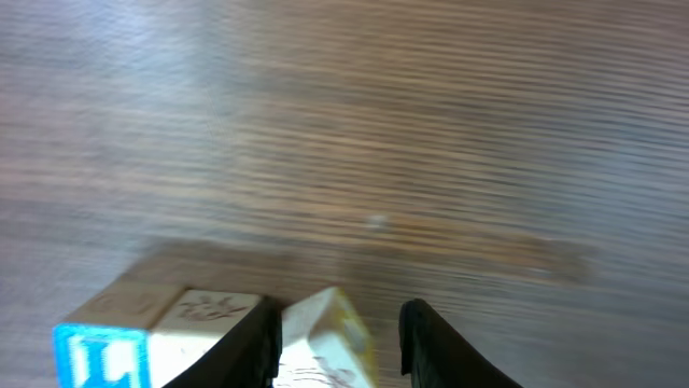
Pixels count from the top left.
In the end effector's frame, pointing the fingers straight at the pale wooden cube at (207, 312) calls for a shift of 4.9 centimeters to the left and 2.1 centimeters down.
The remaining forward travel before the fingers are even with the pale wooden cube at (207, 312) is 2.3 centimeters.
